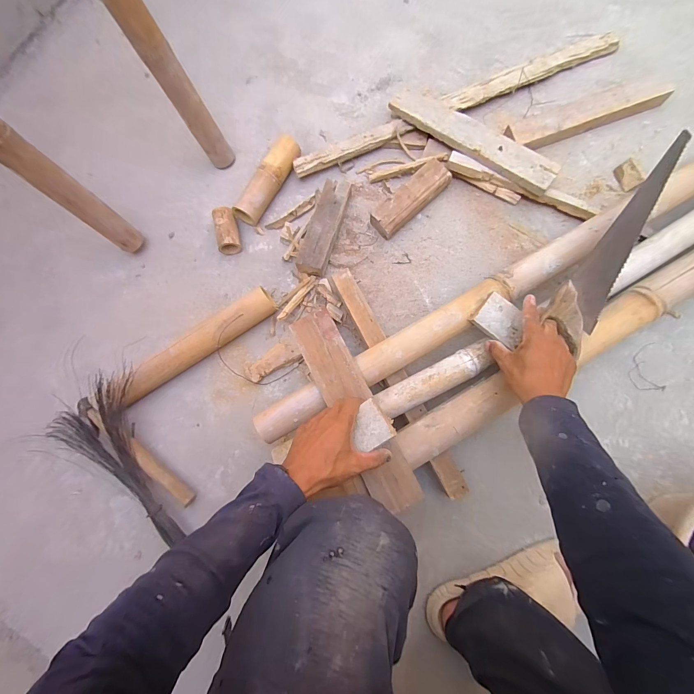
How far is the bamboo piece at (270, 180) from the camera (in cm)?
74.2
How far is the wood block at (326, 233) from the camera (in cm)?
71.5
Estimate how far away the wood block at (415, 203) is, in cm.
71.2
